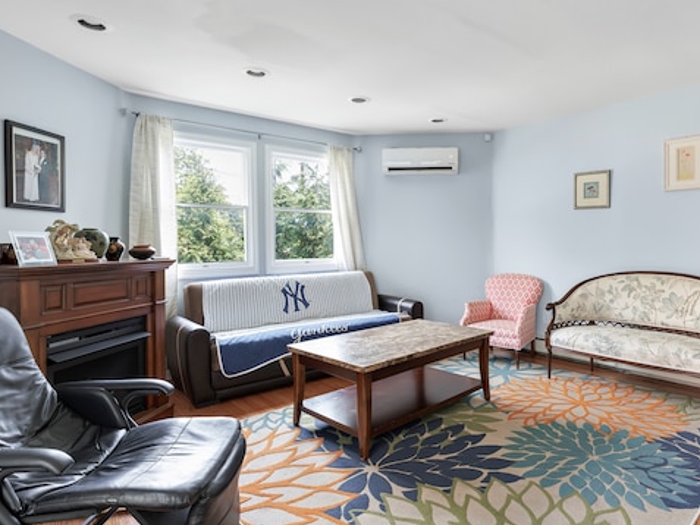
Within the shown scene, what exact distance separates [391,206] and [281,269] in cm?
143

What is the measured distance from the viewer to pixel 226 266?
14.7 feet

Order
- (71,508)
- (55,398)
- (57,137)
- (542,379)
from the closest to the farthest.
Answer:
1. (71,508)
2. (55,398)
3. (57,137)
4. (542,379)

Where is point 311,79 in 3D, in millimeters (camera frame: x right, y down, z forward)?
(-271, -1348, 3471)

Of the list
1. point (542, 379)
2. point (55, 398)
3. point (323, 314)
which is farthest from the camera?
point (323, 314)

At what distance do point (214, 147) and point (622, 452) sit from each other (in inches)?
159

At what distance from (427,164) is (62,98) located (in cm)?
327

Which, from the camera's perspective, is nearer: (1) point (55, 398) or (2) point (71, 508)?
(2) point (71, 508)

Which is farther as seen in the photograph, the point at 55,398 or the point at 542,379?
the point at 542,379

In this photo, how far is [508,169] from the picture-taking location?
15.9ft

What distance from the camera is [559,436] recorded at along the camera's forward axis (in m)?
2.65

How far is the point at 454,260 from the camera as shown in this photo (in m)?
5.08

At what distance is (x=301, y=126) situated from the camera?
4883 mm

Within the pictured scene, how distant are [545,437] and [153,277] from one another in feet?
8.75

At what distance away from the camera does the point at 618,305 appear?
387cm

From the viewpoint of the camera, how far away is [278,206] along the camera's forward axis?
4.83 metres

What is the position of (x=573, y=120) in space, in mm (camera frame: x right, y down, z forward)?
(2141, -1351, 4297)

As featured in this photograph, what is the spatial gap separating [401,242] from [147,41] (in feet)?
10.3

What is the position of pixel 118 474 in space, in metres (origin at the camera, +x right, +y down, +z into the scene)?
(-0.75, 0.69, 1.52)

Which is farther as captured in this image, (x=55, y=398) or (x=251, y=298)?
(x=251, y=298)

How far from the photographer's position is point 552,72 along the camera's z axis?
10.6 ft

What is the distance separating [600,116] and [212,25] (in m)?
3.38

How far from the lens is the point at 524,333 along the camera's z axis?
13.7ft
